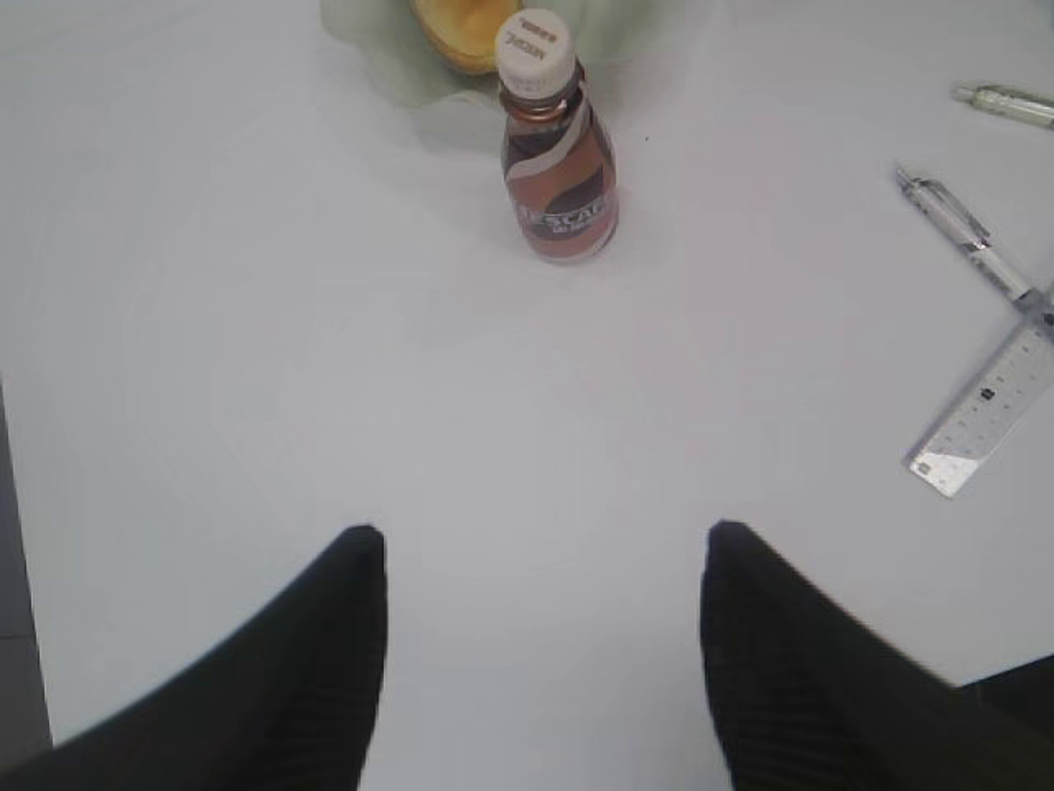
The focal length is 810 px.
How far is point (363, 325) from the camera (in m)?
0.48
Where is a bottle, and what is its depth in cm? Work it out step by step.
Position in the image: (557, 160)
Opposite edges: (505, 144), (600, 125)
Size in the image = √((600 − 505)² + (144 − 125)²) = 97 px
Physical size ≈ 4.5 cm
Distance = focal length × physical size ÷ size in the image = 810 × 4.5 ÷ 97 = 37.6 cm
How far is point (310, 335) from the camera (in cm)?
48.6
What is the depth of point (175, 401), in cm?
48.8
